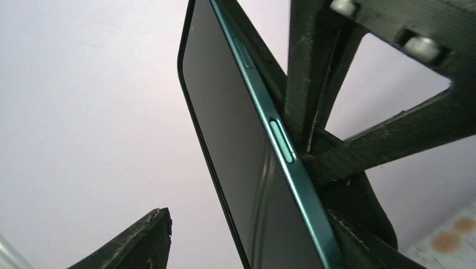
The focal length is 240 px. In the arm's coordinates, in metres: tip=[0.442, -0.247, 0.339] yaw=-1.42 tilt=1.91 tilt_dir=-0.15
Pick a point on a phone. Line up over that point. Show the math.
Phone: at (236, 129)
Going straight down, the gripper lands at: (284, 267)
Offset right in the image ≈ 0.022 m, ignoring height (the point only appears left of the landing spot because of the viewpoint)
Offset up in the image ≈ 0.028 m
Image right, in the arm's axes = (cos(yaw), sin(yaw)) = (cos(-1.42), sin(-1.42)) = (0.150, -0.989)
Image up, in the arm's axes = (-sin(yaw), cos(yaw)) = (0.989, 0.150)
Move = offset right * image right + offset up * image up = 0.022 * (0.150, -0.989) + 0.028 * (0.989, 0.150) = (0.031, -0.018) m
Target = tip + move = (0.442, -0.247) + (0.031, -0.018) = (0.473, -0.265) m
Distance to move = sqrt(0.031^2 + (-0.018)^2) = 0.036 m
Lined up already (within 0.02 m)? 0.036 >= 0.02, so no
